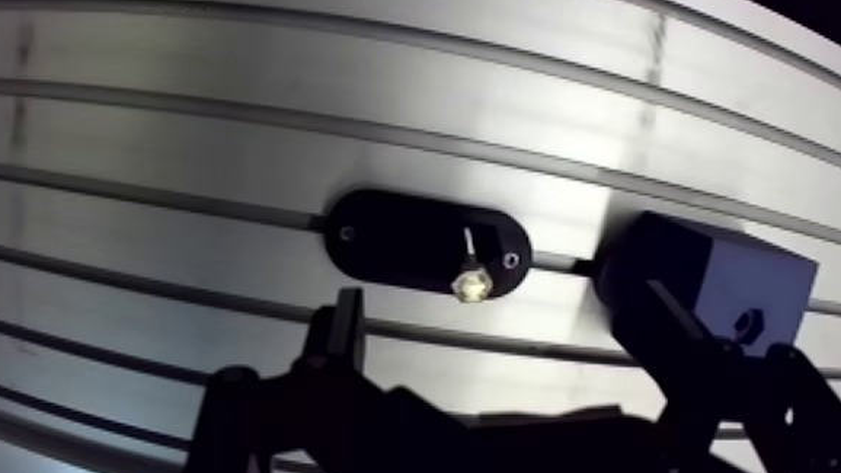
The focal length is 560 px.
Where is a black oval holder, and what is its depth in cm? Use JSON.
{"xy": [395, 232], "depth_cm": 26.6}
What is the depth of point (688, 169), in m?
0.279
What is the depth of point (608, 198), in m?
0.283
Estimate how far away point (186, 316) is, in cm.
28.7
